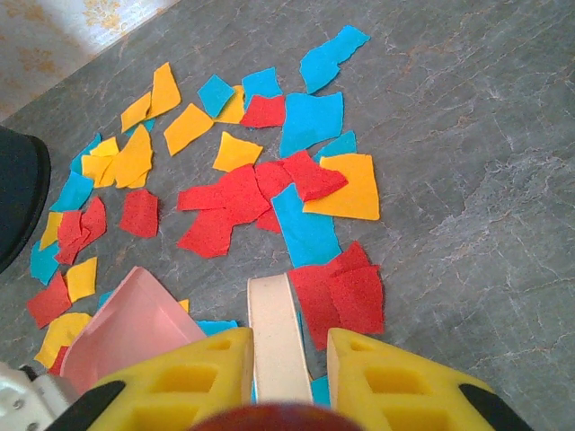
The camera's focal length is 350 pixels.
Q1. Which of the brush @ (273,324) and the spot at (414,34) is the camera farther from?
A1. the spot at (414,34)

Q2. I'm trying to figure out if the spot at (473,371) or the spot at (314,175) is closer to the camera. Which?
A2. the spot at (473,371)

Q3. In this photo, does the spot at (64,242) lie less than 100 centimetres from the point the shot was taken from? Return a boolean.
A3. true

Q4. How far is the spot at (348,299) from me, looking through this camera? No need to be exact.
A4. 26 centimetres

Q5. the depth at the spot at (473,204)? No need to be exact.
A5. 25 centimetres

